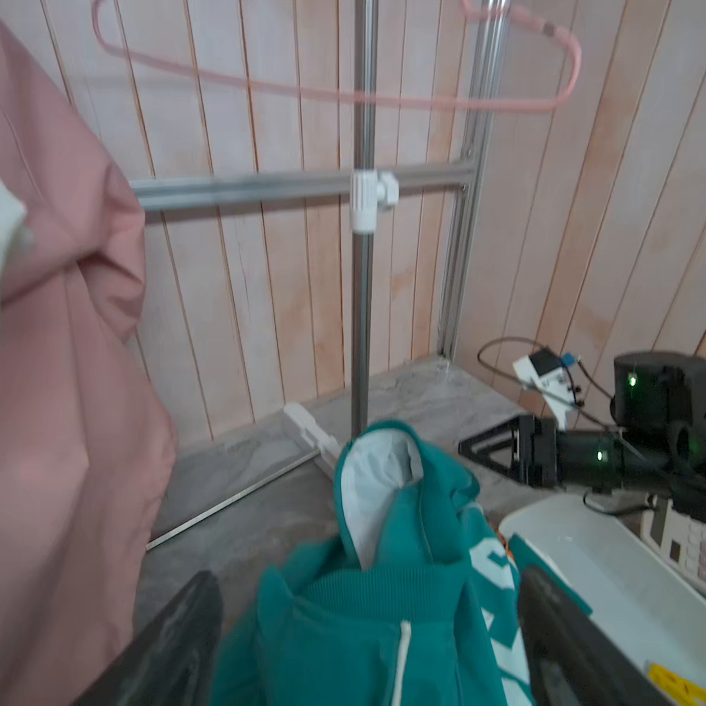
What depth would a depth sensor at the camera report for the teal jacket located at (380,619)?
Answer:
around 223 millimetres
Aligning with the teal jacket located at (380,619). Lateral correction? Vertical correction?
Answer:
right 7 millimetres / down 134 millimetres
